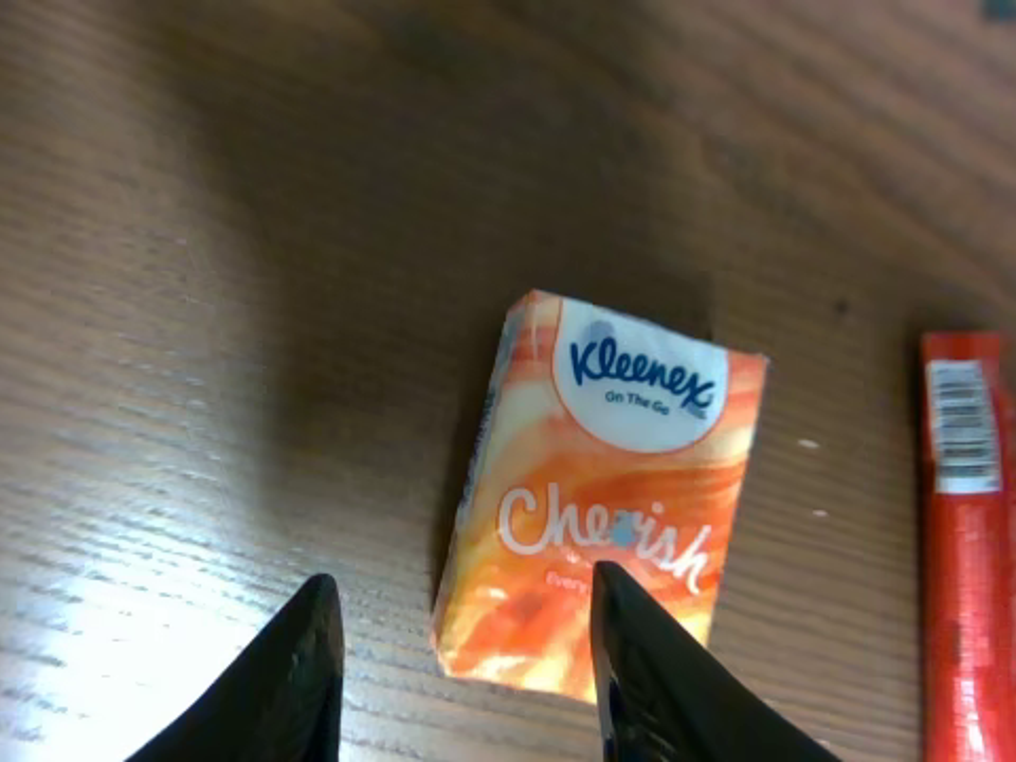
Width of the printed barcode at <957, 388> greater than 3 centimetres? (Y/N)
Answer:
N.
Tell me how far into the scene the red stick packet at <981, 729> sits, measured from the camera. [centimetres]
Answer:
16.8 centimetres.
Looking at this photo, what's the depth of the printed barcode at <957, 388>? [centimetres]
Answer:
16.9 centimetres.
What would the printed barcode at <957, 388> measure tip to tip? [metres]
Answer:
0.032 metres.
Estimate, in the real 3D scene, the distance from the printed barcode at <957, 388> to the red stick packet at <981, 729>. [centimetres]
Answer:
8.4 centimetres.
